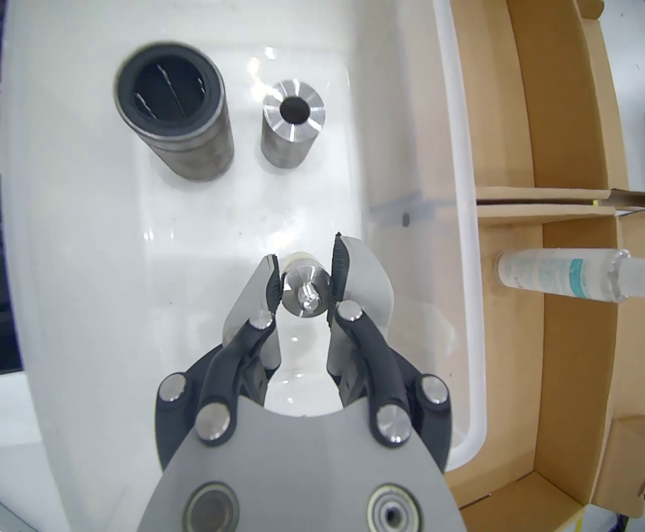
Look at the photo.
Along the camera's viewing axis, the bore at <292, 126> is 14 centimetres out.
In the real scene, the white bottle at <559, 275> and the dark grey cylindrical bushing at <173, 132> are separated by 28 centimetres, point to point.
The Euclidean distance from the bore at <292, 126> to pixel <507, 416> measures 36 centimetres.
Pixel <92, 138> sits 16 centimetres from the camera.
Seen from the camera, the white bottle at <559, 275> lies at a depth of 18 centimetres.
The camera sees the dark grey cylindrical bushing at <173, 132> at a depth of 11 centimetres.
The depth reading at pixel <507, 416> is 25 centimetres.
